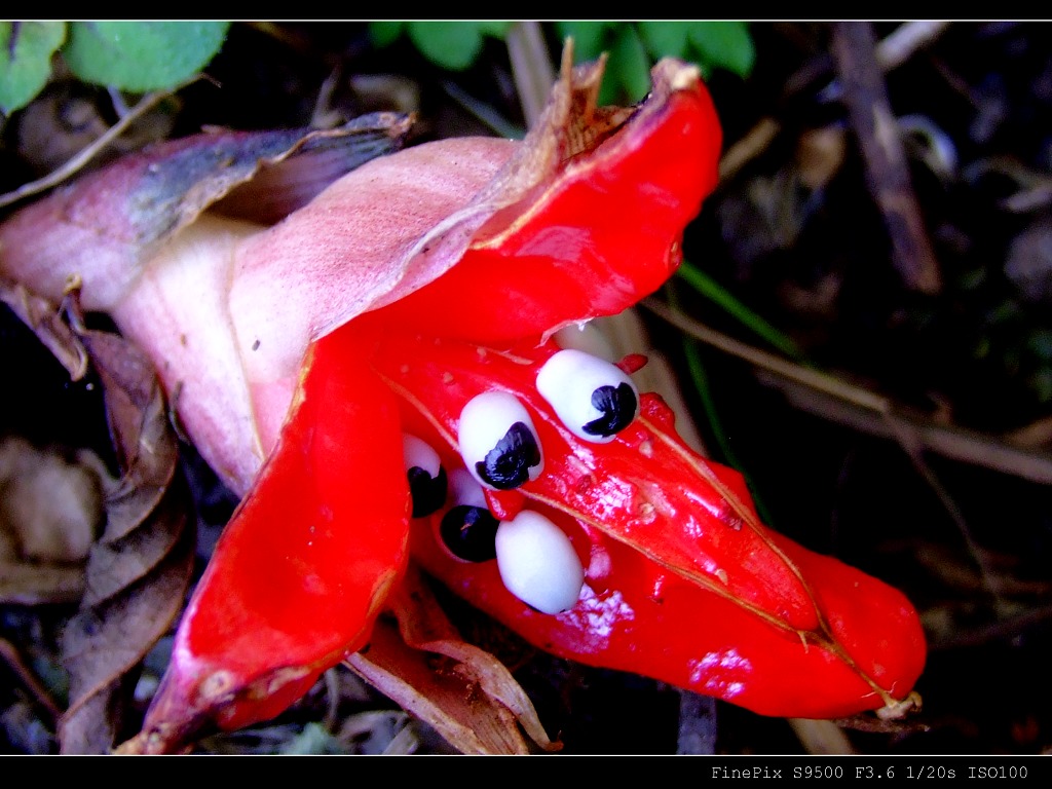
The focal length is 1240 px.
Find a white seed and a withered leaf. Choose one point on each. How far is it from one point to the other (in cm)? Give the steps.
White seed: pixel (538, 563), depth ≈ 8.2 cm
Withered leaf: pixel (128, 553), depth ≈ 9.4 cm
Gap across the image ≈ 3.1 cm
Depth gap = 9.4 - 8.2 = 1.2 cm
Distance = √(gap across the image² + depth gap²) = √(3.1² + 1.2²) = 3.3 cm
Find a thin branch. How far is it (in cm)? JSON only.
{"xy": [884, 154], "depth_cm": 12.4}
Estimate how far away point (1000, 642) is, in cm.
11.3
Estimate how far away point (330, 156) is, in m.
0.095
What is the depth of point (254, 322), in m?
0.087
